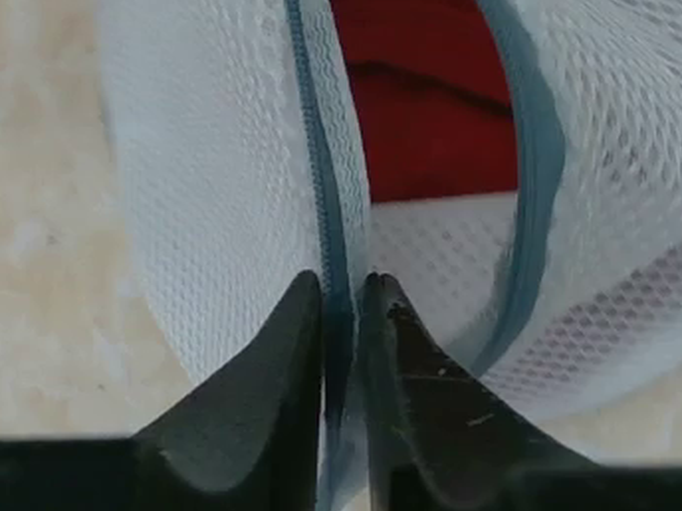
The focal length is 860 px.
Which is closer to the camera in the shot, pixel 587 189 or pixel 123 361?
pixel 587 189

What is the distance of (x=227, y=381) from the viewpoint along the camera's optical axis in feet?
0.322

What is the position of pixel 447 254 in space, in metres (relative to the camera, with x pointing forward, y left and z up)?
(0.180, -0.022, 0.000)

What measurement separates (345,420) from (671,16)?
120 mm

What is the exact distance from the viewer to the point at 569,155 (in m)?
0.147

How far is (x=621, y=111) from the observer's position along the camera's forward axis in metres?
0.153

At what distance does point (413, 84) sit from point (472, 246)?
0.138 feet

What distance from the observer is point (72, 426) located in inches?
14.15

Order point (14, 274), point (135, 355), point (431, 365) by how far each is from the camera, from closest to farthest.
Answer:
1. point (431, 365)
2. point (135, 355)
3. point (14, 274)

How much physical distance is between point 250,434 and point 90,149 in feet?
0.919

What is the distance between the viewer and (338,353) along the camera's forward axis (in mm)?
119

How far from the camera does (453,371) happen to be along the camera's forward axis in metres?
0.101

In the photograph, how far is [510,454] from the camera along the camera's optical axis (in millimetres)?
34

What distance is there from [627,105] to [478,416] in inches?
3.45

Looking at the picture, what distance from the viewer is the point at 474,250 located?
0.587 feet

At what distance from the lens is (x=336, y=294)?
0.438 ft

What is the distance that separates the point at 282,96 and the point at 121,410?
22.8 cm

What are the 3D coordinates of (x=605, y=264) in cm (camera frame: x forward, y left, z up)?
(16.4, -5.0, -0.2)

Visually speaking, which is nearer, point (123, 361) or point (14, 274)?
point (123, 361)

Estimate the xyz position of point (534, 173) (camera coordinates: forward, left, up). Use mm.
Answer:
(143, -32, 14)

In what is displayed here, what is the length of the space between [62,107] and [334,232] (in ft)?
0.799

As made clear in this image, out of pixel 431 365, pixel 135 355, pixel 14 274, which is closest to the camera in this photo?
pixel 431 365

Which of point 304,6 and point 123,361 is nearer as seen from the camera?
point 304,6
